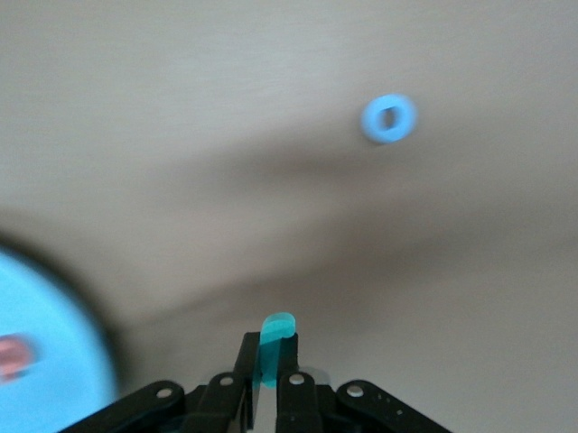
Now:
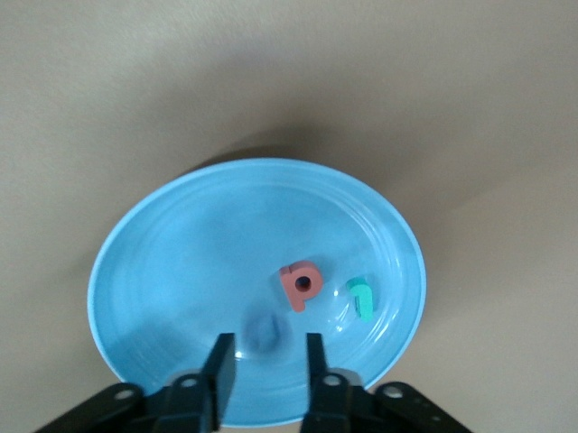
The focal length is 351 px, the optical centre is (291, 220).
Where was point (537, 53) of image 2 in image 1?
[244, 200]
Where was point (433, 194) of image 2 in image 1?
[150, 304]
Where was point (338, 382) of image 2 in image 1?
on the gripper
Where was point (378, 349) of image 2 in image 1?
out of view
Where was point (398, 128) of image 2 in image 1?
[110, 236]
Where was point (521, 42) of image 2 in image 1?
[226, 187]
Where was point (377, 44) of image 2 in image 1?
[85, 160]
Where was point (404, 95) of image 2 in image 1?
[113, 208]
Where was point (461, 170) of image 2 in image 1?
[177, 288]
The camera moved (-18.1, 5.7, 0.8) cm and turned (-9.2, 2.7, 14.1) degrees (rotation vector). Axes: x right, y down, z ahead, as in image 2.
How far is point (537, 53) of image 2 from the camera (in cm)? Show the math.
Match in image 1: (244, 200)
Lens distortion: small
Without the rotation = (244, 200) rotated by (9.2, -2.7, -14.1) degrees = (215, 157)
Shift in x = 215 - 537 = -322 px
Pixels from centre = 215 - 291 = -76 px
Depth = (focal length * move right - pixels from centre * move ahead) / shift = (351 * (-18.1) - (-76) * 0.8) / (-322) = (-6353.1 - (-60.8)) / (-322) = -6292.3 / (-322) = 19.5 cm
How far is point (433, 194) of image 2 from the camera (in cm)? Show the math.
Match in image 1: (150, 304)
Lens distortion: small
Without the rotation = (150, 304) rotated by (9.2, -2.7, -14.1) degrees = (153, 281)
Shift in x = 153 - 433 = -280 px
Pixels from centre = 153 - 291 = -138 px
Depth = (focal length * move right - pixels from centre * move ahead) / shift = (351 * (-18.1) - (-138) * 0.8) / (-280) = (-6353.1 - (-110.4)) / (-280) = -6242.7 / (-280) = 22.3 cm
